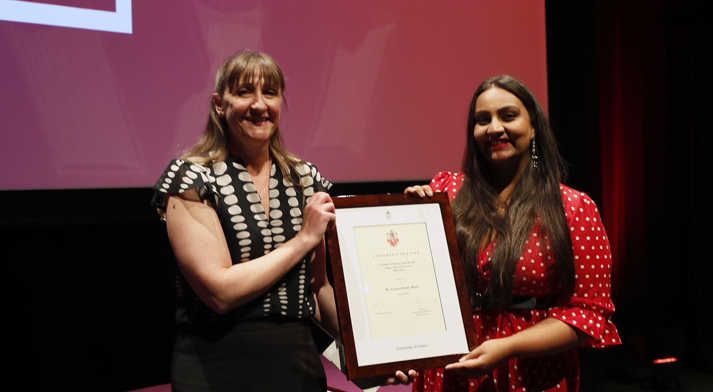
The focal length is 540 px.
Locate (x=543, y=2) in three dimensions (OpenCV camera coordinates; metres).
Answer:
(1.08, -1.12, 3.13)

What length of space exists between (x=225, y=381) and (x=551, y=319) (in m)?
0.80

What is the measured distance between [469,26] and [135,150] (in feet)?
5.99

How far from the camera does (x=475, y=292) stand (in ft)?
4.75

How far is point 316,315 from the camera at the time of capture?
1410mm

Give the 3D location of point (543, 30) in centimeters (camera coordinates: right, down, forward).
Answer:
(109, -97, 315)

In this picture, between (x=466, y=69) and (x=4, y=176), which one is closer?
(x=4, y=176)

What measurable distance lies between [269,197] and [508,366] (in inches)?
30.3

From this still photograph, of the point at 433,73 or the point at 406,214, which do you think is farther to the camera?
the point at 433,73

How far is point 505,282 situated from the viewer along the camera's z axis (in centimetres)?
136

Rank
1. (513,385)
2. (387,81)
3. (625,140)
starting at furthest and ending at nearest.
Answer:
(625,140), (387,81), (513,385)

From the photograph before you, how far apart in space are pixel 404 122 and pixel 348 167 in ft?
1.28

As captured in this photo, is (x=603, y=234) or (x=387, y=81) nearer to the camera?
(x=603, y=234)

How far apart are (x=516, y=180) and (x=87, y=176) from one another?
1643 mm

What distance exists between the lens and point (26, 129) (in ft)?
6.59

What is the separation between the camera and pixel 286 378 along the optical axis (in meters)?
1.25

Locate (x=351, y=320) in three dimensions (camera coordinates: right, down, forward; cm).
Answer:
(-1, 30, 130)

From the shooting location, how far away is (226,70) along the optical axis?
4.16ft

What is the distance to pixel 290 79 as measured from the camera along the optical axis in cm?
250

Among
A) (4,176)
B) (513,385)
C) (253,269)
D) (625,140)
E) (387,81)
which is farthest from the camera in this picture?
(625,140)

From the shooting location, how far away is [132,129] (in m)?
2.20

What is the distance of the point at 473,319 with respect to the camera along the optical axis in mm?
1383

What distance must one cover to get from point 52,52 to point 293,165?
50.5 inches
